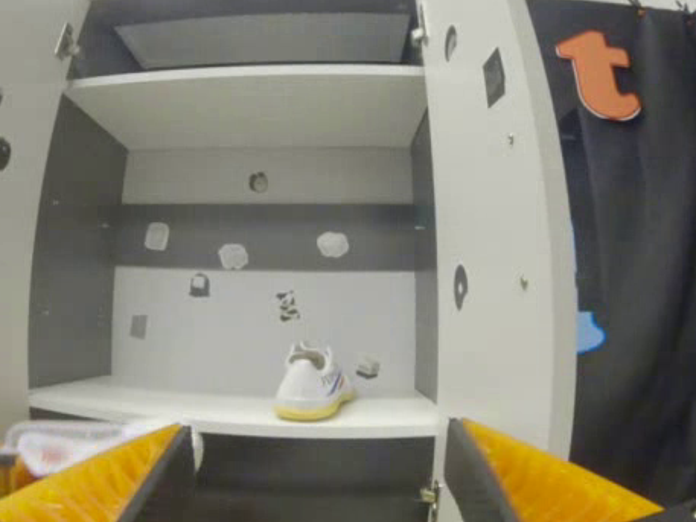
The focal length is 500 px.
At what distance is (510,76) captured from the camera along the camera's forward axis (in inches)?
11.57

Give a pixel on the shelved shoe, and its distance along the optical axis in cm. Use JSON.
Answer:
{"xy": [308, 384], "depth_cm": 53.0}

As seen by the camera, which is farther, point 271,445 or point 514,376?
point 271,445

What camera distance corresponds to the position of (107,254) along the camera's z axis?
756 mm

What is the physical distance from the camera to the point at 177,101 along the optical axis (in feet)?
2.08

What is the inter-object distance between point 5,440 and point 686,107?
1.52 meters

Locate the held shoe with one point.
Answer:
(73, 442)

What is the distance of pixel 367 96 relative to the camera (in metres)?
0.64

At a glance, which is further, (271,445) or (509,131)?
(271,445)

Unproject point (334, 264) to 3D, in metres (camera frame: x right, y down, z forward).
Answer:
(-0.022, 0.006, 0.812)

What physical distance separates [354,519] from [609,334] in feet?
2.42

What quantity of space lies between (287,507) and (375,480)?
17.3 cm

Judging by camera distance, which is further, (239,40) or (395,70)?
(239,40)

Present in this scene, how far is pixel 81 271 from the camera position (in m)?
0.66

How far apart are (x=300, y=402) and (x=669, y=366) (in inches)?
37.58

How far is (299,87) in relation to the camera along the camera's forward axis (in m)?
0.61

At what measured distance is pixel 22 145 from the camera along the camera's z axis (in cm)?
46.0

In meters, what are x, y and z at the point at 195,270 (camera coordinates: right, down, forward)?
(-0.256, 0.020, 0.797)

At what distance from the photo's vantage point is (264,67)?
0.58 meters
